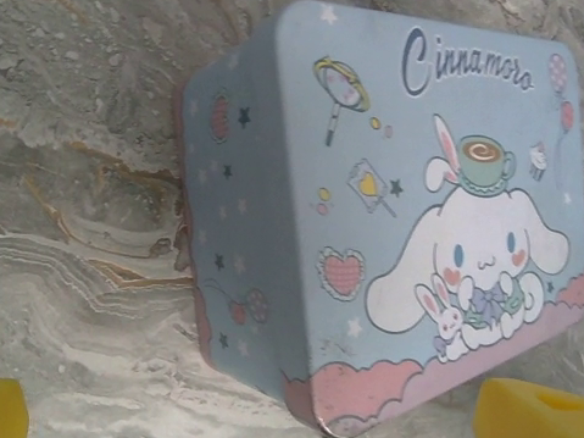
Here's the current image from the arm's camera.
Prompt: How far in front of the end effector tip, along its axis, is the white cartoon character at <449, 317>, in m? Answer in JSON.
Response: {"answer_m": 0.069}

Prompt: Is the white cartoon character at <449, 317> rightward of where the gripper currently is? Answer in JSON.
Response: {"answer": true}

